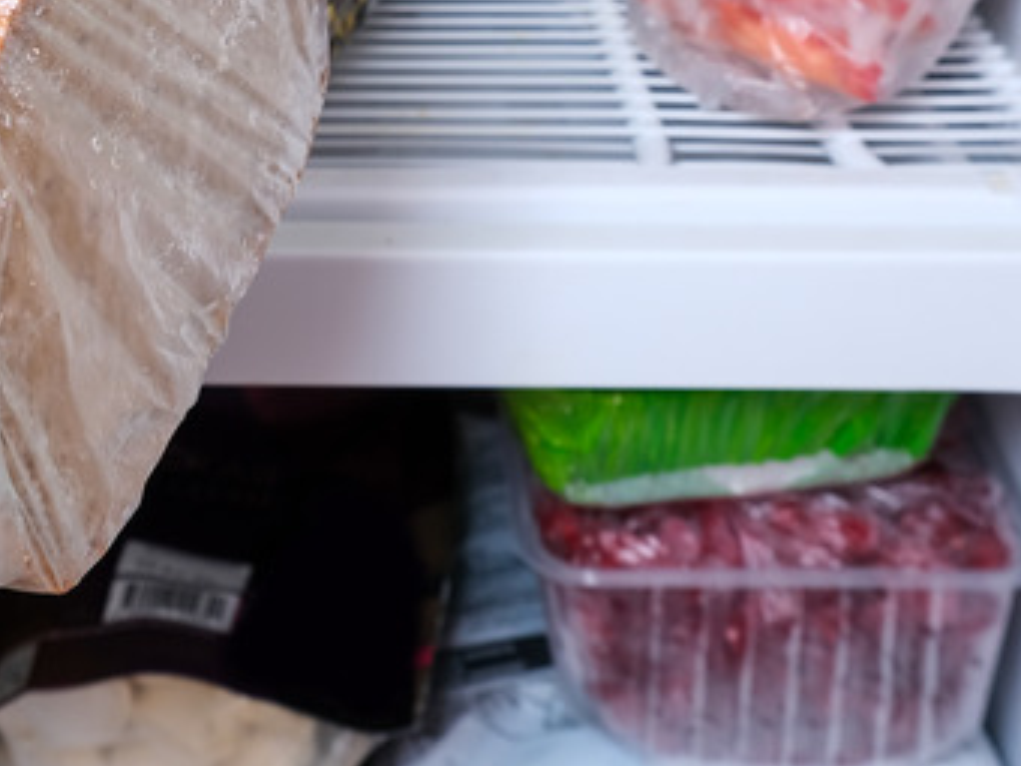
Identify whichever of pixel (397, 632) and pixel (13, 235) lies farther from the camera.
Pixel (397, 632).

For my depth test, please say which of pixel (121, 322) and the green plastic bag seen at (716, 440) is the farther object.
The green plastic bag seen at (716, 440).

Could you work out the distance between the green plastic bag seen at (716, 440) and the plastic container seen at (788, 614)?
2.4 inches.

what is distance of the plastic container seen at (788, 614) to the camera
35.8 inches.

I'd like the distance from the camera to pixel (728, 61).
33.7 inches.

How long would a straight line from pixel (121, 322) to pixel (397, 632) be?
13.4 inches.

